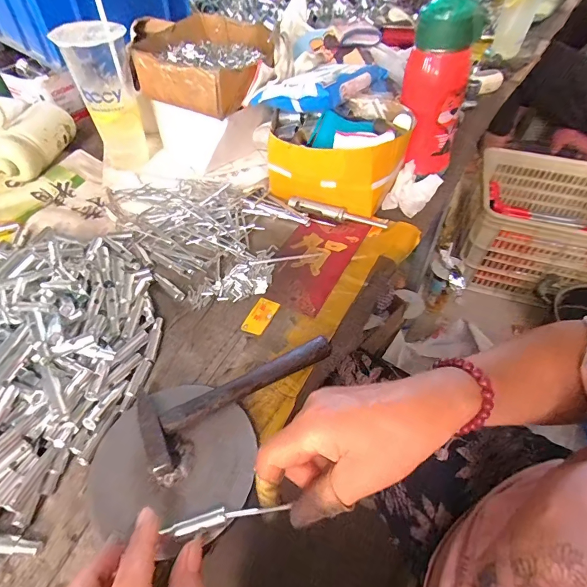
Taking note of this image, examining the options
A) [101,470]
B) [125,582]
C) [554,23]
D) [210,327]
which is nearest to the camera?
[125,582]

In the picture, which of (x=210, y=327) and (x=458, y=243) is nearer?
(x=210, y=327)

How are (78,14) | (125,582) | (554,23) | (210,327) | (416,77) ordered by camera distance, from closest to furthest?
(125,582), (210,327), (416,77), (78,14), (554,23)

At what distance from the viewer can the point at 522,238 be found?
1002 mm

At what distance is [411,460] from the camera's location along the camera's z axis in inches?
9.78

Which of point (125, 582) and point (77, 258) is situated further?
point (77, 258)

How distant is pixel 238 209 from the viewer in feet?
1.620

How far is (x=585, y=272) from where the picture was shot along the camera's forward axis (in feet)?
3.327

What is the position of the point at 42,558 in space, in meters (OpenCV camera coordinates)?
(-0.177, 0.187, 0.266)

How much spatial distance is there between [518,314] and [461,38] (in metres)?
0.937

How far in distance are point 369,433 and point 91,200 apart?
51.0cm

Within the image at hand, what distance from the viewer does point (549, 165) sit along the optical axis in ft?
3.765

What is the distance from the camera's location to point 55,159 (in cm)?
61.4

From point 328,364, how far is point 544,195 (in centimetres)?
122.6

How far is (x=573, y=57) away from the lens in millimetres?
1124

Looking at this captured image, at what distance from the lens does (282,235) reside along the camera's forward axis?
0.497m

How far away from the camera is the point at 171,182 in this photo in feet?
1.857

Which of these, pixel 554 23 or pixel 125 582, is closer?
pixel 125 582

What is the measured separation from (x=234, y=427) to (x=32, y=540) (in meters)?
0.158

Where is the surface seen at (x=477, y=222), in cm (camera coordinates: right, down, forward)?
(49.2, -19.0, 100.6)

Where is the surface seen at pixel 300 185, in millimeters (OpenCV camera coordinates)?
(9, -142, 494)

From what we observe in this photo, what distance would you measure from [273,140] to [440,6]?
0.239m

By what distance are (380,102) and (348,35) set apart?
0.724 ft
